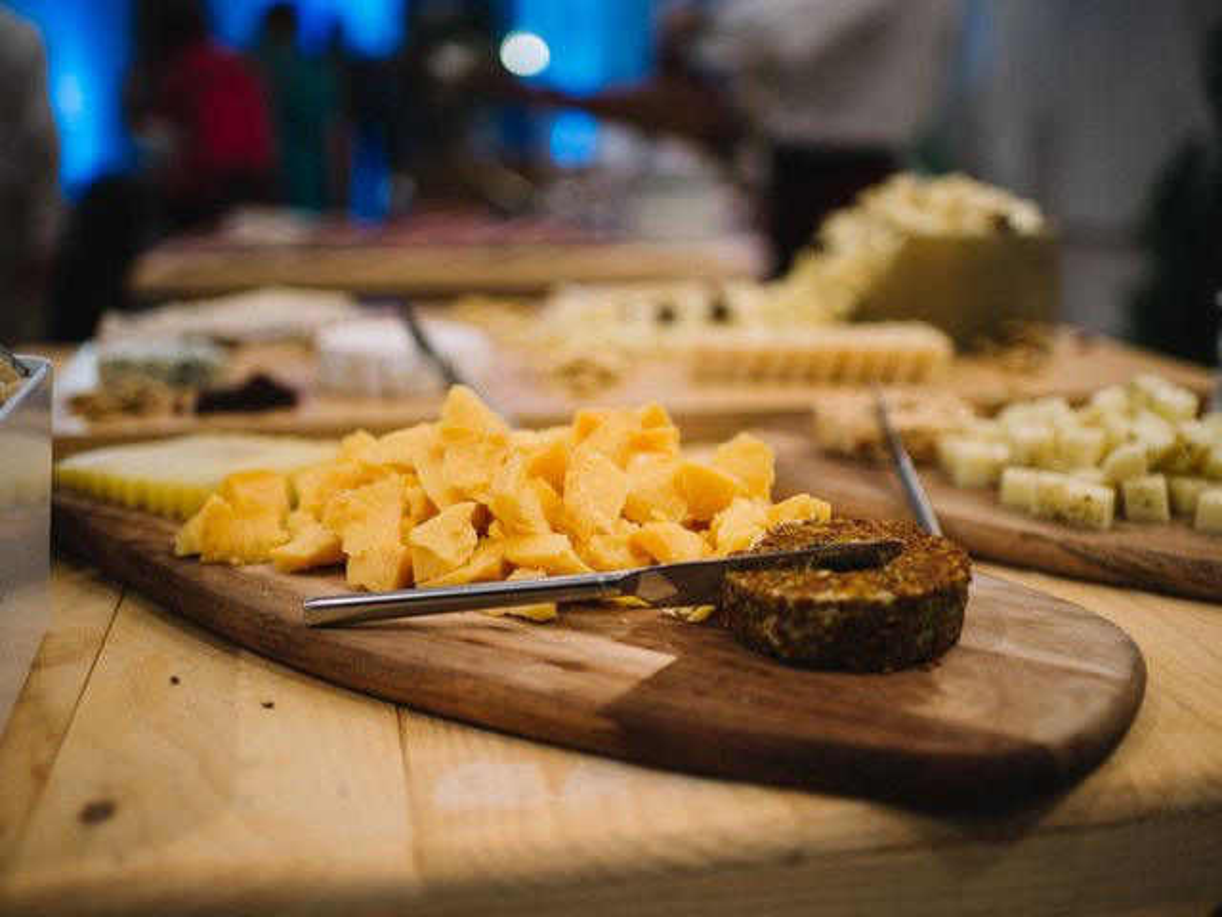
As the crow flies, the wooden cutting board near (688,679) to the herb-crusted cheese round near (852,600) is 58 millimeters.
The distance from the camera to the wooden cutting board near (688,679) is 558 millimeters.
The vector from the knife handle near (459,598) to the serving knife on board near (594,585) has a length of 45 millimeters.
